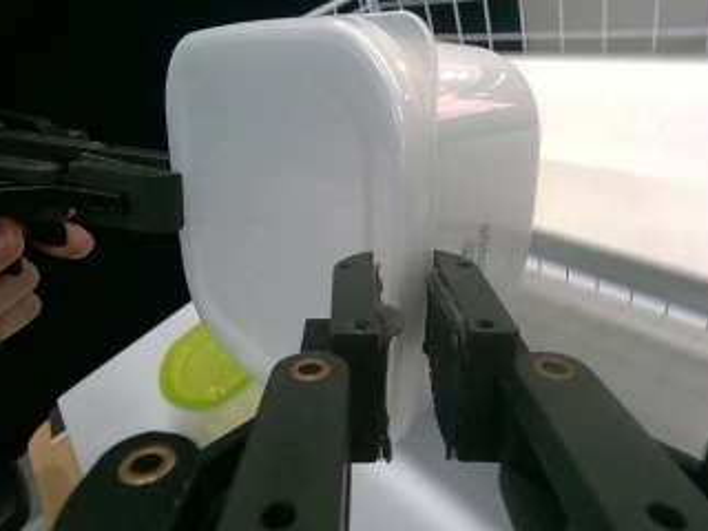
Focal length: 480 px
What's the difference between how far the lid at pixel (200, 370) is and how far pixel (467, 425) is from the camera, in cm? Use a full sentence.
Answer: From the viewpoint, the lid at pixel (200, 370) is farther than pixel (467, 425) by approximately 31.0 cm.
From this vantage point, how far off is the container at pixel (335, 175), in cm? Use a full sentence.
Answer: From the viewpoint of this photo, the container at pixel (335, 175) is 13.0 cm away.
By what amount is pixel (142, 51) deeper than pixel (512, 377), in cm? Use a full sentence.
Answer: Pixel (142, 51) sits deeper in the scene than pixel (512, 377), by 96.1 cm.
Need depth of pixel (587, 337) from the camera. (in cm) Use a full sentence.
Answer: Pixel (587, 337) sits 34.9 cm from the camera.
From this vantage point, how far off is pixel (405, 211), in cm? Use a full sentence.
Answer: Pixel (405, 211) is at a depth of 10.6 cm.
